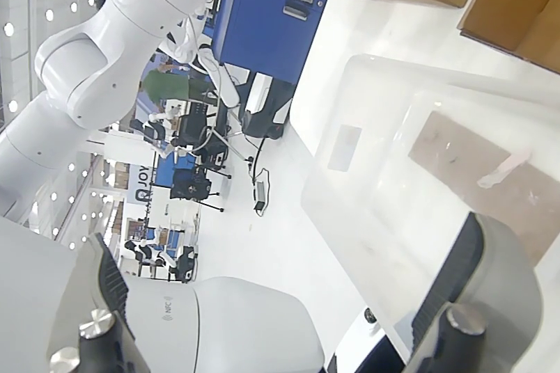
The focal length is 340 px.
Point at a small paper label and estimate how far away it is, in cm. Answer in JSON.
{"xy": [341, 147], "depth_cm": 42.7}
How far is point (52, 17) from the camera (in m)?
5.055
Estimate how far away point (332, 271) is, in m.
1.803
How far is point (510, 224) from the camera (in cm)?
27.9
